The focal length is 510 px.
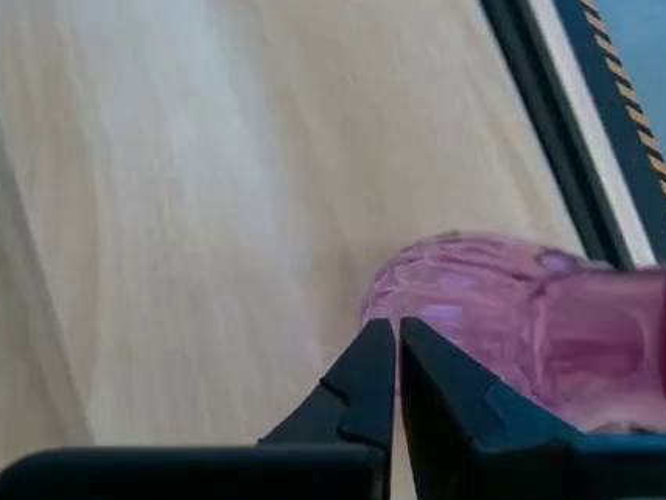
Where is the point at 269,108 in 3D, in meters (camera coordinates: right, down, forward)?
(-0.024, -0.055, 0.199)

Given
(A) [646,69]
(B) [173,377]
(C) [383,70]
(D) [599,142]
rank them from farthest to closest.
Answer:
(A) [646,69]
(D) [599,142]
(C) [383,70]
(B) [173,377]

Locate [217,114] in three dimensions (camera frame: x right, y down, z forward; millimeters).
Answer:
(-45, -52, 197)

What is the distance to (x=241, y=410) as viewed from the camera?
0.593ft

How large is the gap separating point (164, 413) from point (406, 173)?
4.95 inches

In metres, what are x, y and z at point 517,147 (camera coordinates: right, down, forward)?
(0.075, -0.041, 0.202)

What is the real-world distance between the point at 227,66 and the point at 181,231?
68 millimetres

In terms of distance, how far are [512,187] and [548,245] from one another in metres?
0.027

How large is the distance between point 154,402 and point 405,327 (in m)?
0.118

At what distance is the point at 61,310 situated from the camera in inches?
7.20

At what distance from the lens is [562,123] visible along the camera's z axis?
0.771 feet

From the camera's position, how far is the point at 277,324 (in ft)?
0.610

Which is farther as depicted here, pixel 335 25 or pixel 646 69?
pixel 646 69

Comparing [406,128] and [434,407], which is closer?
[434,407]

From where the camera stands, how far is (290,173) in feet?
0.640

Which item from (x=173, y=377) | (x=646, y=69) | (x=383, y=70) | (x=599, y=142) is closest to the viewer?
(x=173, y=377)

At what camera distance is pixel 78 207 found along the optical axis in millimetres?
188

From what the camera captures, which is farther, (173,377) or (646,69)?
(646,69)

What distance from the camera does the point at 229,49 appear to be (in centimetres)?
20.1

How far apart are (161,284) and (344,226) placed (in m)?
0.071

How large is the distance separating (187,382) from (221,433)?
0.022 meters

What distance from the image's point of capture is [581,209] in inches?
8.82

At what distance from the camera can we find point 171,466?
0.115ft
